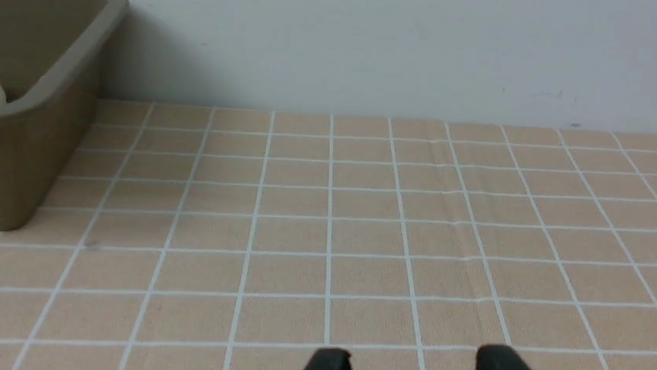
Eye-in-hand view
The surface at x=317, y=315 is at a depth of 37.7 cm.
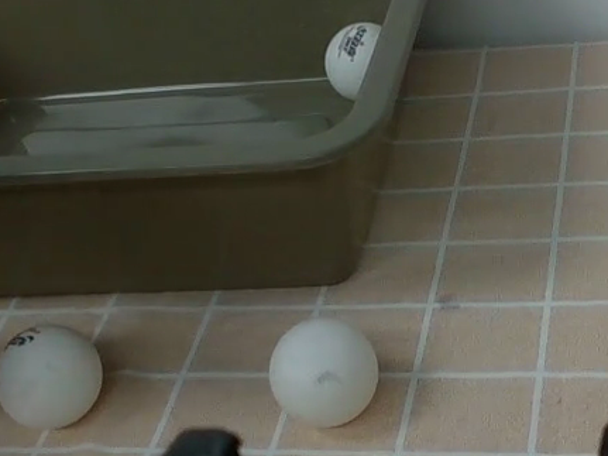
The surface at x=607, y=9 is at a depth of 64.3 cm.
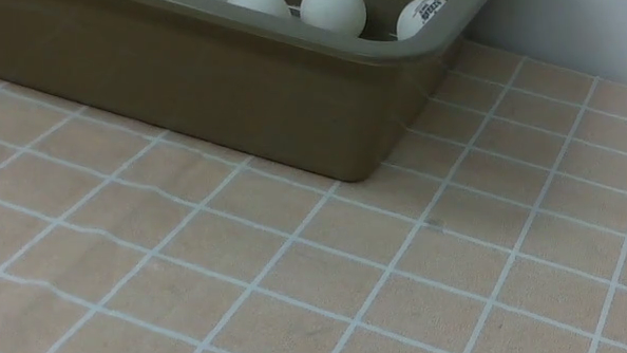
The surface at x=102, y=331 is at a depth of 38.9 cm.
